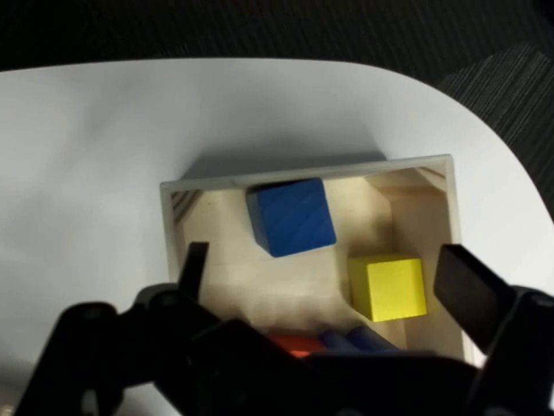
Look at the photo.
(1) In the real world, how wide is the yellow block seen at x=391, y=289? Use mm. Tell me briefly.
Solution: To grasp the yellow block seen at x=391, y=289, the gripper must open about 41 mm.
